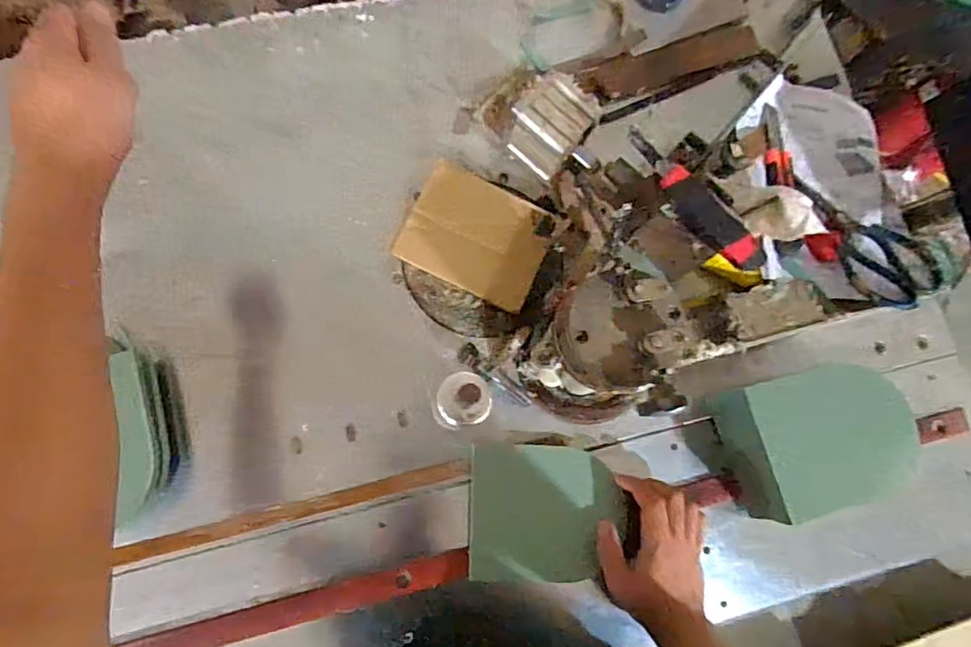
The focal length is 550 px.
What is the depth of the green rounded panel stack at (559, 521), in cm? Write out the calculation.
Edge pixels: (468, 515), (638, 515)
True size ≈ 18.7 cm
Size in the image = 638 − 468 = 170 px
Distance from the camera = focal length × true size / size in the image = 550 × 18.7 / 170 = 60.5 cm
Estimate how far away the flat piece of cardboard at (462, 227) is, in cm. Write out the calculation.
Edge pixels: (412, 205), (539, 267)
True size ≈ 17.1 cm
Size in the image = √((539 − 412)² + (267 − 205)²) = 141 px
Distance from the camera = focal length × true size / size in the image = 550 × 17.1 / 141 = 66.7 cm
